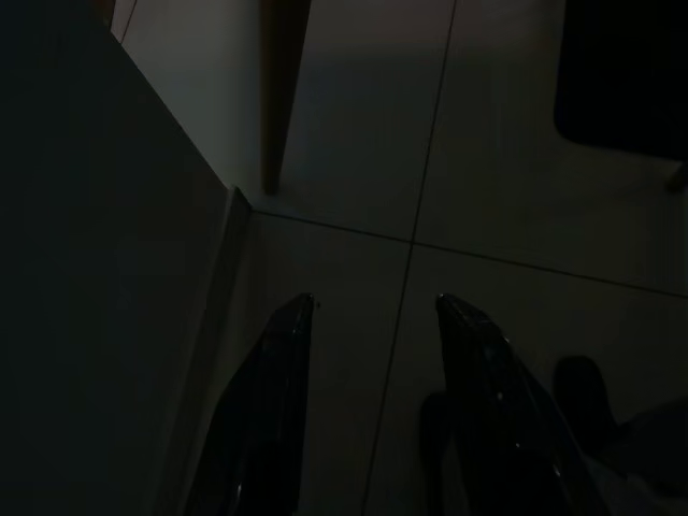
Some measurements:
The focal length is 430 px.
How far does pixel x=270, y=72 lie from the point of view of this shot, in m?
0.489
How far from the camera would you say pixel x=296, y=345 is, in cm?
8.6
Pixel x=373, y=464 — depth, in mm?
654
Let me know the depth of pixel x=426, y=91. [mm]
790
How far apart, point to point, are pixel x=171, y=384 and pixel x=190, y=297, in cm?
12.1
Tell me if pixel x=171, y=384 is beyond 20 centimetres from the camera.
Yes
